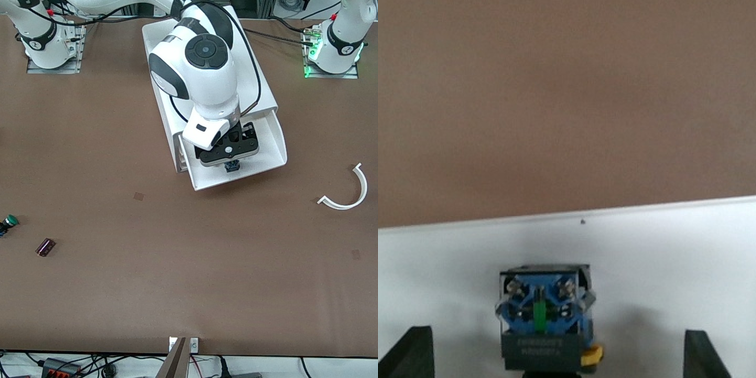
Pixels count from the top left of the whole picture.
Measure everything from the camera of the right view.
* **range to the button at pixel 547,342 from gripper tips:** 0.4 inches
